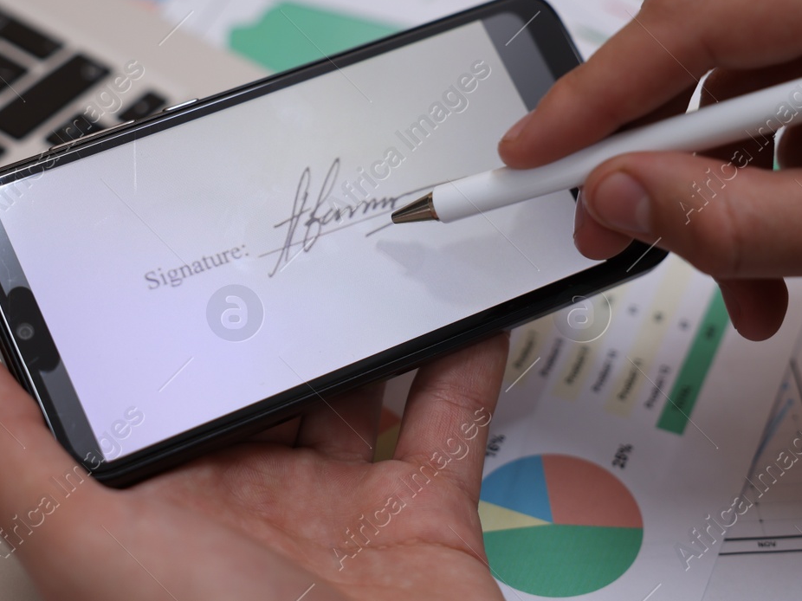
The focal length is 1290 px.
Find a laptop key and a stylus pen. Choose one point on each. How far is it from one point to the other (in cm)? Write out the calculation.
Laptop key: pixel (48, 96), depth ≈ 34.2 cm
Stylus pen: pixel (762, 108), depth ≈ 25.6 cm
Offset across the image ≈ 16.6 cm
Depth offset = 34.2 − 25.6 = 8.6 cm
Distance = √(offset across the image² + depth offset²) = √(16.6² + 8.6²) = 18.7 cm
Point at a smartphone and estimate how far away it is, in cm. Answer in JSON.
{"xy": [274, 244], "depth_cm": 29.0}
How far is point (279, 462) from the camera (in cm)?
29.3
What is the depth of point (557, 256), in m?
0.29
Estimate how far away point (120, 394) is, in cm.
27.1
